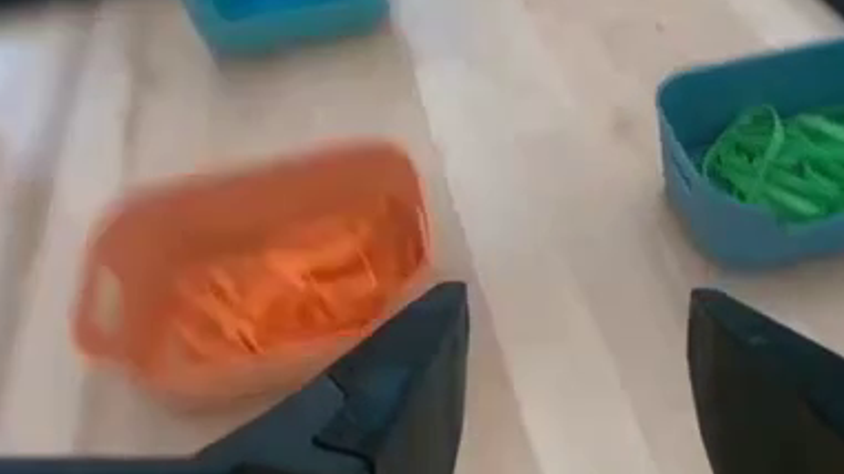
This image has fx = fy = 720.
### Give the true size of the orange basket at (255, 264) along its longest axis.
15.5 cm

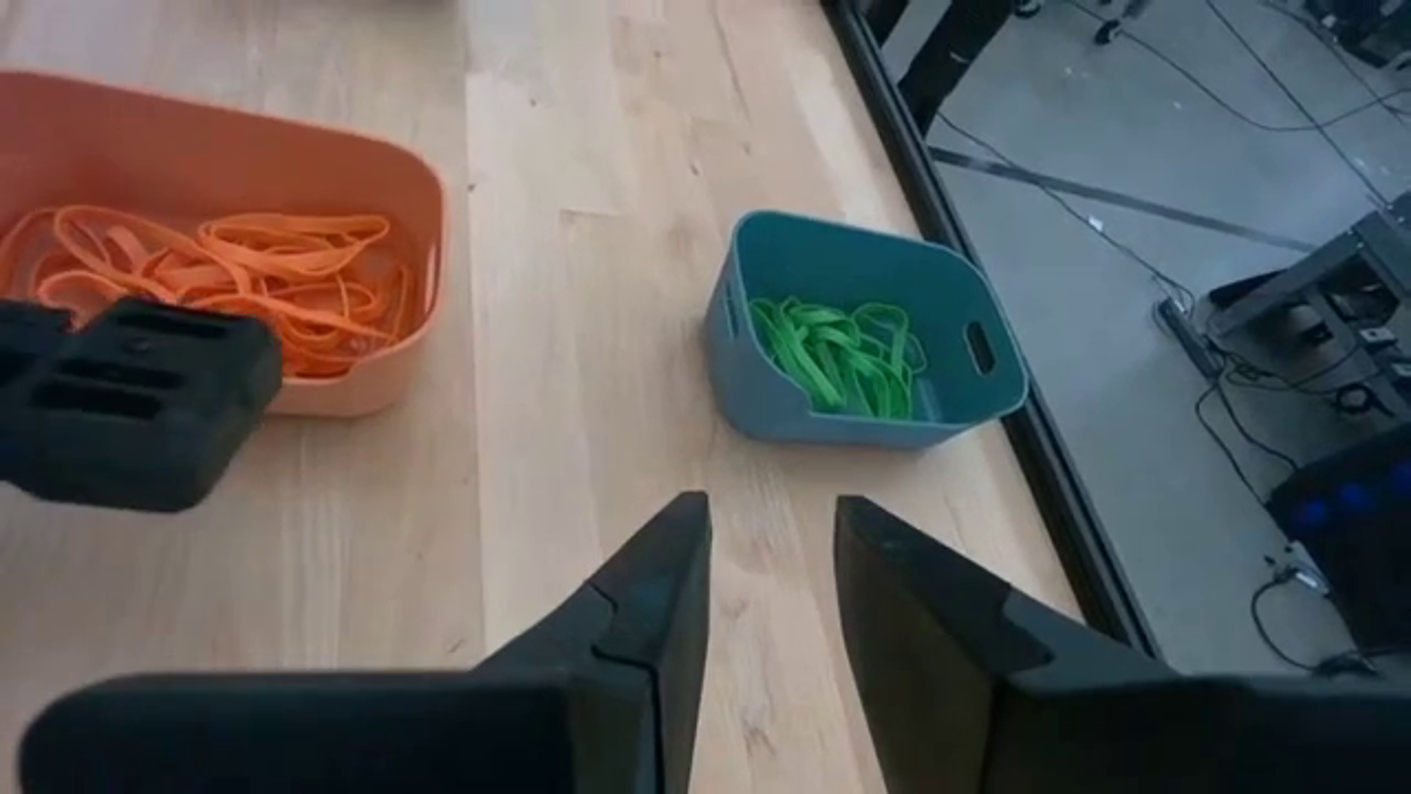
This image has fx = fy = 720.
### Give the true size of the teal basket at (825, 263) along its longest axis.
15.9 cm

